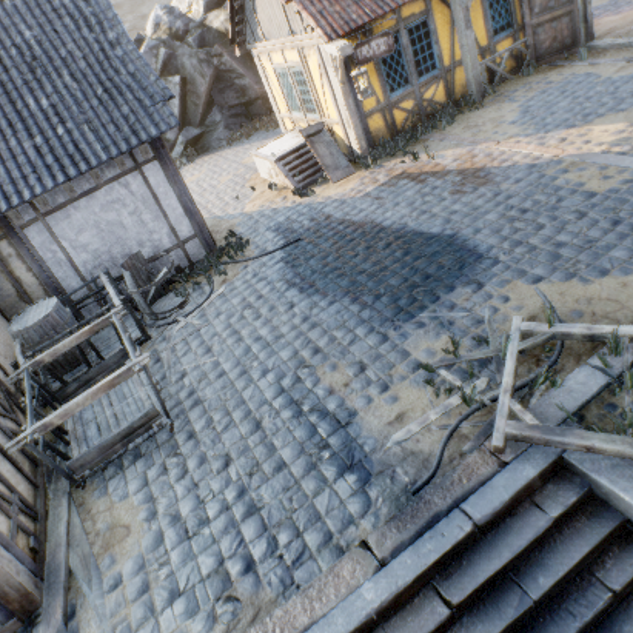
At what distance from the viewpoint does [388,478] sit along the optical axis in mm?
5208

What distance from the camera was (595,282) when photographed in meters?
6.31

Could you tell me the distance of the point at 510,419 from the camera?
17.3 ft

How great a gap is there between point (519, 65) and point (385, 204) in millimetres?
6683

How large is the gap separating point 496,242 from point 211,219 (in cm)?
714

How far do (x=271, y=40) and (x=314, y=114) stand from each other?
7.12 ft

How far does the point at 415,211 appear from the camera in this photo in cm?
902

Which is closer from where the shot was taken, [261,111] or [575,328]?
[575,328]

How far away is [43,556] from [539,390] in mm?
5679

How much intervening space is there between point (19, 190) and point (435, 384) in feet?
22.7

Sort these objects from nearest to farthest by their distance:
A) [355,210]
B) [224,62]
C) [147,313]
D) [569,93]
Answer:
[147,313] < [355,210] < [569,93] < [224,62]

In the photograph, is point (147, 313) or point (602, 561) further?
point (147, 313)

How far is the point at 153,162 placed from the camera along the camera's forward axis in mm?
8910

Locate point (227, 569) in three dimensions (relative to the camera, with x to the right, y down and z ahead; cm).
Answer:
(-88, 236, 501)

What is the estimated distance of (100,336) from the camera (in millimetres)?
9070

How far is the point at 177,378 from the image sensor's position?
753cm

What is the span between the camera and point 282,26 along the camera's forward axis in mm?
10938

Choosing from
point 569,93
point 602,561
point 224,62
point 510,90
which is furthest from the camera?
point 224,62

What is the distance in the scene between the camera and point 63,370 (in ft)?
27.5

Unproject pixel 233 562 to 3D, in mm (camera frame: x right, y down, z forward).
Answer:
(-831, 2318, 5038)

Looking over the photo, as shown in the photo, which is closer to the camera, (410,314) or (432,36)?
(410,314)

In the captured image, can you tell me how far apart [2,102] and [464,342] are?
825 cm

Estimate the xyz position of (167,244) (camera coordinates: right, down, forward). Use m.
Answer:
(-3.08, -1.51, 9.72)
